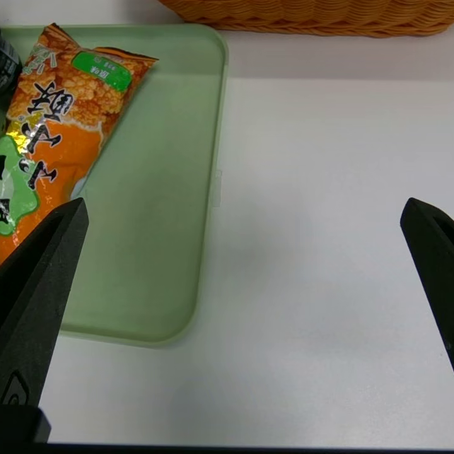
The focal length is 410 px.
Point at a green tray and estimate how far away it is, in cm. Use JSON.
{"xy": [146, 190], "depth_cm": 33.4}
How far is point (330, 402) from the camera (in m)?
0.277
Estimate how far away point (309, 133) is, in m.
0.326
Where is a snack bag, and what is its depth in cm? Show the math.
Position in the image: (79, 82)
Endpoints: (5, 133), (84, 179)
Size in pixels = sqrt((84 - 5)**2 + (179 - 133)**2) = 91 px
Physical size ~ 6.4 cm
Distance from the camera = focal length * physical size / size in pixels = 410 * 6.4 / 91 = 28.8 cm
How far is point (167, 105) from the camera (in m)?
0.349
